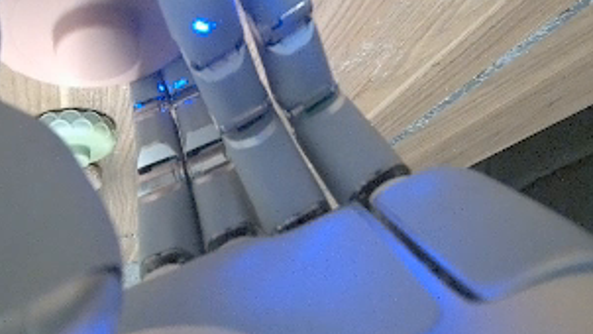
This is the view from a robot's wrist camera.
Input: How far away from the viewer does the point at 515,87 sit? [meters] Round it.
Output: 0.47 m
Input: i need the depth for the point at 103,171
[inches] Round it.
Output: 15 in
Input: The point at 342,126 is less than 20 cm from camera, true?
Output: yes
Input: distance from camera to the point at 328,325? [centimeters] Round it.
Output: 7 cm
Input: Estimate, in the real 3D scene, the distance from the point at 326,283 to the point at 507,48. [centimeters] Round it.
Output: 37 cm
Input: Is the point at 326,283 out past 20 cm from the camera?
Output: no
